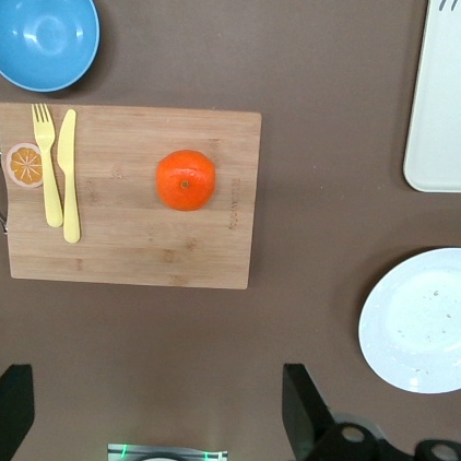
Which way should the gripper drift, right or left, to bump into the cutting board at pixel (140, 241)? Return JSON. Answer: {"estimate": "left"}
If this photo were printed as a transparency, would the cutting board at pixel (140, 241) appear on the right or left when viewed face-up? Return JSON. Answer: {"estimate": "left"}
